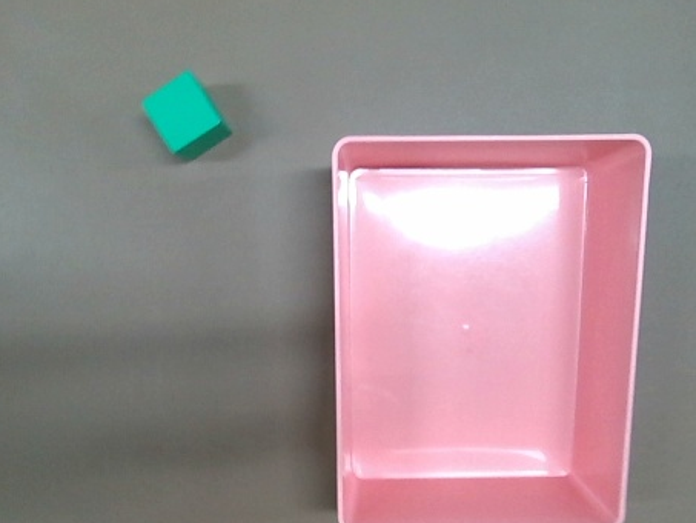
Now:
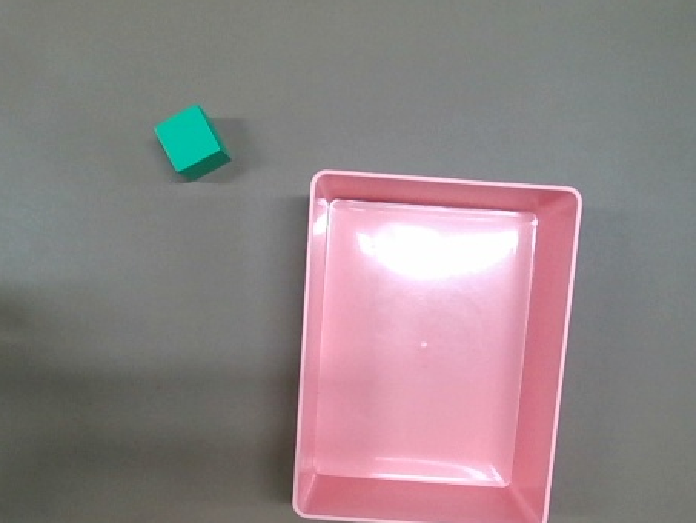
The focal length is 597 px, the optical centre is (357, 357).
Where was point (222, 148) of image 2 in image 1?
[221, 120]
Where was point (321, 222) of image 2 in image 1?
[342, 196]
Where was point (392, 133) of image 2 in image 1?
[416, 86]
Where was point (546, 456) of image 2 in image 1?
[619, 444]
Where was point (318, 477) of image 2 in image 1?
[362, 483]
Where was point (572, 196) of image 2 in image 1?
[638, 145]
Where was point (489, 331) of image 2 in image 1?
[539, 306]
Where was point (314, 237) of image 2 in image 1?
[338, 215]
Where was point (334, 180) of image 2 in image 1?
[356, 148]
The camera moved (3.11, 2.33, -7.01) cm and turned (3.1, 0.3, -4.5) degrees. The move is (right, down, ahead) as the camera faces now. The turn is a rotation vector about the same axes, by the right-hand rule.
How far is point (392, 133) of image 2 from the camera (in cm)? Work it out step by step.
Same point in image 1: (416, 86)
Lens distortion: small
With the camera's turn undone = (416, 86) rotated by (-3.1, -0.3, 4.5) degrees = (431, 129)
Disparity in x = 431 - 392 = 39 px
Pixels from centre = 431 - 357 = 74 px
Depth = (focal length × move right - pixels from centre × move ahead) / disparity = (597 × 3.11 - 74 × (-7.01)) / 39 = (1856.67 - (-518.74)) / 39 = 2375.41 / 39 = 60.9 cm
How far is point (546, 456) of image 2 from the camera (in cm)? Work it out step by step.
Same point in image 1: (619, 444)
Lens distortion: small
With the camera's turn undone = (619, 444) rotated by (-3.1, -0.3, 4.5) degrees = (609, 497)
Disparity in x = 609 - 546 = 63 px
Pixels from centre = 609 - 357 = 252 px
Depth = (focal length × move right - pixels from centre × move ahead) / disparity = (597 × 3.11 - 252 × (-7.01)) / 63 = (1856.67 - (-1766.52)) / 63 = 3623.19 / 63 = 57.5 cm
